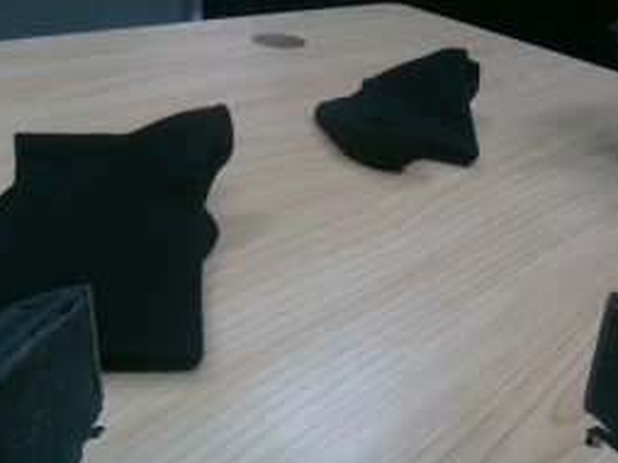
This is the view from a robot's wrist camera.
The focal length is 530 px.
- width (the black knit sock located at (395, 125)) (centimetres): 9.1
